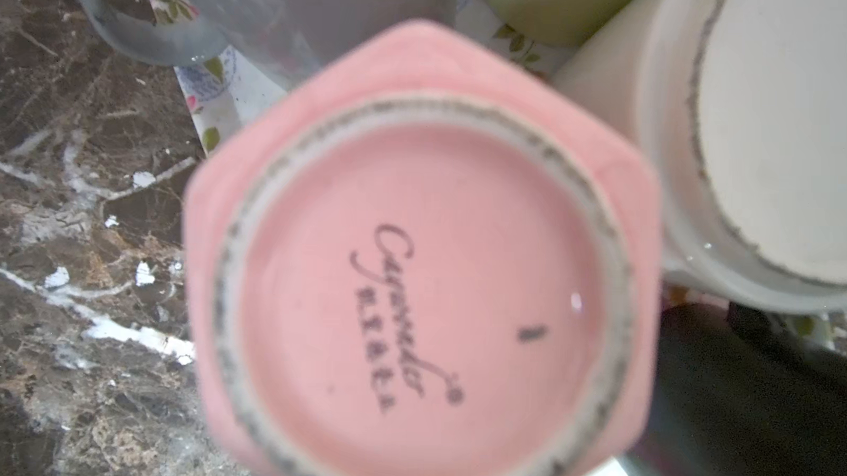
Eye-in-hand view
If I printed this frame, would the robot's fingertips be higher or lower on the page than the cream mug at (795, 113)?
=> Lower
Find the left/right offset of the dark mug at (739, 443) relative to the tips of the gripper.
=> Right: 3.6 in
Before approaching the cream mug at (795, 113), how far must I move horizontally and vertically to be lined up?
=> Right: 2.8 in, up: 3.0 in
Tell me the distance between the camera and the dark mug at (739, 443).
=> 3.9 in
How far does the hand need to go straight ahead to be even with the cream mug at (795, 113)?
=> 0.3 in
